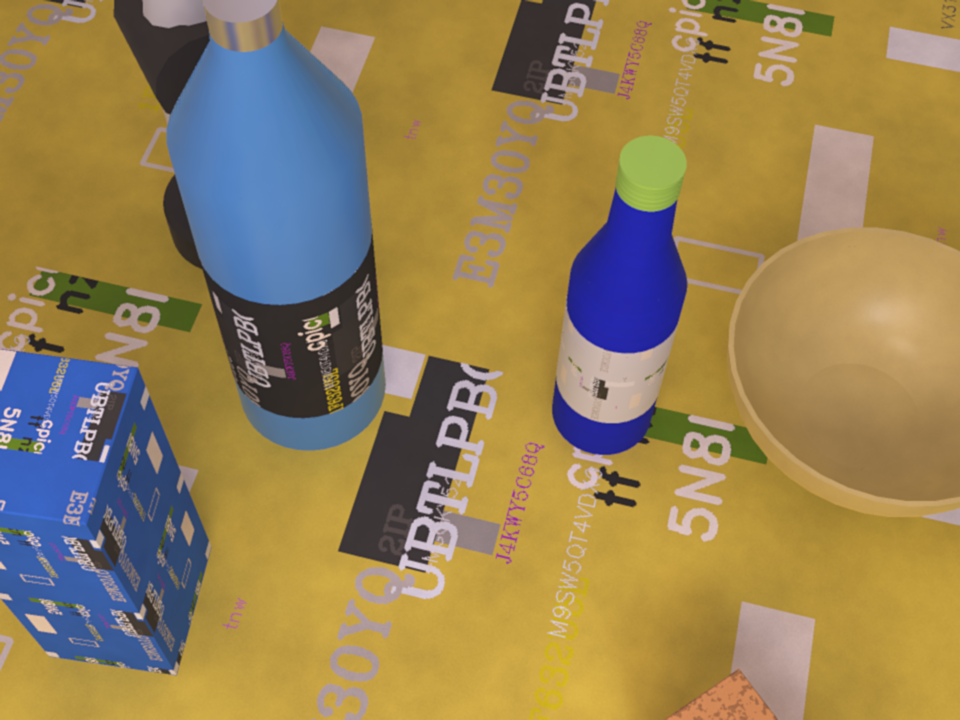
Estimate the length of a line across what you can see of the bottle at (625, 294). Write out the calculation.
Real size: about 5.9 cm
Edge pixels: (569, 279), (681, 310)
Apparent size = sqrt((681 - 569)^2 + (310 - 279)^2) = 116 px
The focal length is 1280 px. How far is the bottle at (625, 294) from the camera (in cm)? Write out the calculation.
Distance from the camera = focal length * real size / apparent size = 1280 * 5.9 / 116 = 65.1 cm
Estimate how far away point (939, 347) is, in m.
0.776
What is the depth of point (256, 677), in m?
0.683
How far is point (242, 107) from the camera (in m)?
0.532
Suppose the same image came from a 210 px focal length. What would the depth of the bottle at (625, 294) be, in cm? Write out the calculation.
Distance from the camera = focal length * real size / apparent size = 210 * 5.9 / 116 = 10.7 cm
